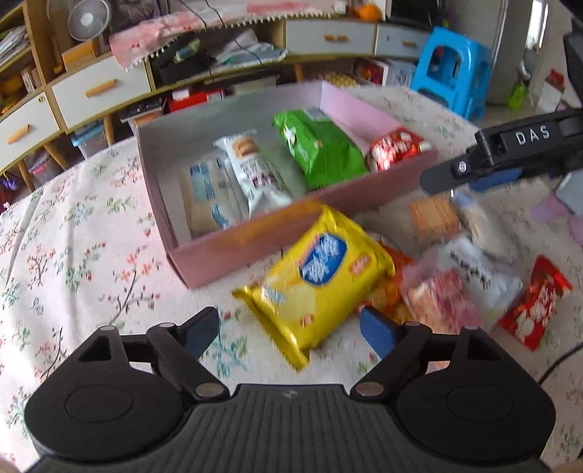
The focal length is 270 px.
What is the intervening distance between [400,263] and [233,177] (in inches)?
5.77

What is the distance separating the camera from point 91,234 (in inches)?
8.32

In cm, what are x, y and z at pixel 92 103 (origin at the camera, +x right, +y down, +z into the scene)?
(-70.9, -52.0, 68.3)

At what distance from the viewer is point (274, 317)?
0.15 m

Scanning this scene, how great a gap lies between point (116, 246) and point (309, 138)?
0.19m

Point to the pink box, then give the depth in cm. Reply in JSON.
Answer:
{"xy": [234, 254], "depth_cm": 17.5}

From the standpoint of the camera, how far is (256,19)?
739 mm

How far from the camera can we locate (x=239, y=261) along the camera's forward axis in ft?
0.60

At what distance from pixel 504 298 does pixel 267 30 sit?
1.24m

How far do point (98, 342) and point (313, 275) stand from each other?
0.373ft

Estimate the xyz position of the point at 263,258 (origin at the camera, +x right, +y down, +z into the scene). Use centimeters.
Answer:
(-1.8, 0.8, 19.7)

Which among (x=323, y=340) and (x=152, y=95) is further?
(x=152, y=95)

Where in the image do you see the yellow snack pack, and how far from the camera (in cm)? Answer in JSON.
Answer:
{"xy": [316, 283], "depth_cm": 15.0}

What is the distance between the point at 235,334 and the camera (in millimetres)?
163

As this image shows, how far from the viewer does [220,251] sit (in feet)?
0.54

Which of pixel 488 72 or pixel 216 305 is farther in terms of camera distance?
pixel 488 72

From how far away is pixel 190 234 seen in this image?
0.635ft

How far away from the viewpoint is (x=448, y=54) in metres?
1.07

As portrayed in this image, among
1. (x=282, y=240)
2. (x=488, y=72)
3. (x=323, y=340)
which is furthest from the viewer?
(x=488, y=72)
